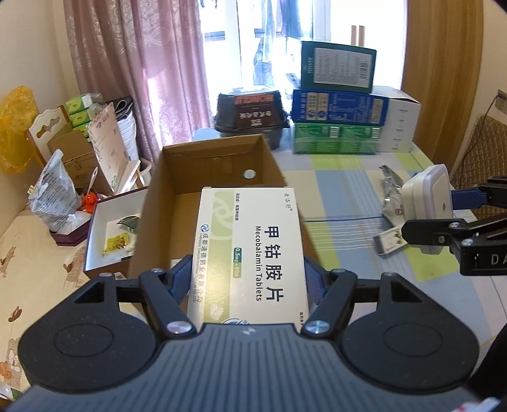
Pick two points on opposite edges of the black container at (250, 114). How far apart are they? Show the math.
True span ≈ 19.0 cm
Opposite edges: (216, 110), (287, 122)
Span in pixels = sqrt((287 - 216)^2 + (122 - 110)^2) = 72 px
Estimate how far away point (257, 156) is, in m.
0.494
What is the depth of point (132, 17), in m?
1.022
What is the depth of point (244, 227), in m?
0.141
